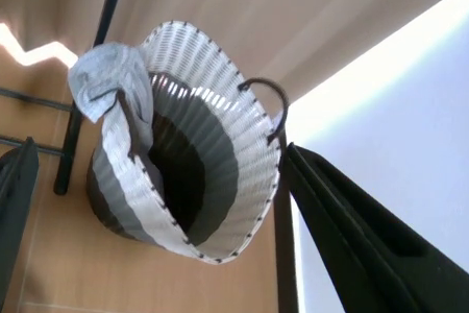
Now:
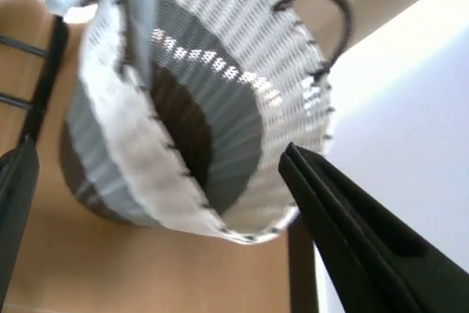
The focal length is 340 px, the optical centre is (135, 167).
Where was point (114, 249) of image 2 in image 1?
[133, 260]
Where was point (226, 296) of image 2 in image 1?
[223, 293]
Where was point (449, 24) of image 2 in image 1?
[386, 75]
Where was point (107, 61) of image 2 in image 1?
[121, 144]
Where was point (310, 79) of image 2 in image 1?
[265, 140]
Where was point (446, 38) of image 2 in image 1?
[384, 86]
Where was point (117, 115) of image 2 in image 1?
[130, 179]
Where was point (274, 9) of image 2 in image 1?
[239, 88]
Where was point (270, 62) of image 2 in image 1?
[239, 124]
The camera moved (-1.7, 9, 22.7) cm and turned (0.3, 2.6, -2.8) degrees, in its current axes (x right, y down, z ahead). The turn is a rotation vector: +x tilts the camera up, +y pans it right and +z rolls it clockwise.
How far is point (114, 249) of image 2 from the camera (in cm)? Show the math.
In image 1: (133, 260)
Lens distortion: small
With the camera's turn undone = (133, 260) rotated by (-0.3, -2.6, 2.8) degrees = (113, 261)
Parallax in y = 261 − 249 = 12 px
Pixels from centre = 261 − 167 = 94 px
Depth = (focal length × move down − pixels from centre × move ahead) / parallax = (340 × 9 − 94 × 22.7) / 12 = (3060 − 2133.8) / 12 = 926.2 / 12 = 77.2 cm
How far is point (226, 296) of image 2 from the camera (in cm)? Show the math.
In image 1: (223, 293)
Lens distortion: small
With the camera's turn undone = (223, 293) rotated by (-0.3, -2.6, 2.8) degrees = (201, 297)
Parallax in x = 201 − 226 = -25 px
Pixels from centre = 201 − 135 = 66 px
Depth = (focal length × move right − pixels from centre × move ahead) / parallax = (340 × (-1.7) − 66 × 22.7) / (-25) = (-578 − 1498.2) / (-25) = -2076.2 / (-25) = 83.0 cm
